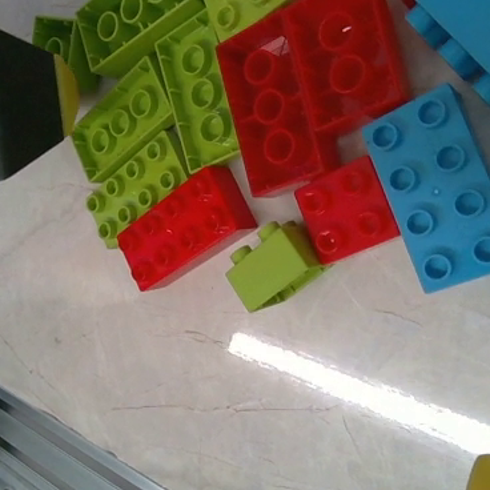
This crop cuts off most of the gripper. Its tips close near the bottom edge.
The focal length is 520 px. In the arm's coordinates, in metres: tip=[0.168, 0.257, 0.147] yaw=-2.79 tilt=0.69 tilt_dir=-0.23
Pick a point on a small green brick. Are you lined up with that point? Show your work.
Small green brick: at (276, 265)
Going straight down, the gripper lands at: (401, 344)
Gap right in the image ≈ -0.039 m
Gap up in the image ≈ 0.031 m
Image right, in the arm's axes = (cos(yaw), sin(yaw)) = (cos(-2.79), sin(-2.79)) = (-0.939, -0.344)
Image up, in the arm's axes = (-sin(yaw), cos(yaw)) = (0.344, -0.939)
Move = gap right * image right + gap up * image up = -0.039 * (-0.939, -0.344) + 0.031 * (0.344, -0.939) = (0.047, -0.016) m
New position = tip + move = (0.168, 0.257) + (0.047, -0.016) = (0.215, 0.241) m
Distance to move = sqrt(0.047^2 + (-0.016)^2) = 0.050 m
Lined up (within 0.02 m)? 0.050 >= 0.02, so no
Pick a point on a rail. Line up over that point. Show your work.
Rail: at (43, 458)
Going straight down, the gripper lands at: (401, 344)
Gap right in the image ≈ -0.230 m
Gap up in the image ≈ -0.106 m
Image right, in the arm's axes = (cos(yaw), sin(yaw)) = (cos(-2.79), sin(-2.79)) = (-0.939, -0.344)
Image up, in the arm's axes = (-sin(yaw), cos(yaw)) = (0.344, -0.939)
Move = gap right * image right + gap up * image up = -0.230 * (-0.939, -0.344) + (-0.106) * (0.344, -0.939) = (0.180, 0.179) m
New position = tip + move = (0.168, 0.257) + (0.180, 0.179) = (0.348, 0.436) m
Distance to move = sqrt(0.180^2 + 0.179^2) = 0.254 m
Lined up already (within 0.02 m)? 0.254 >= 0.02, so no
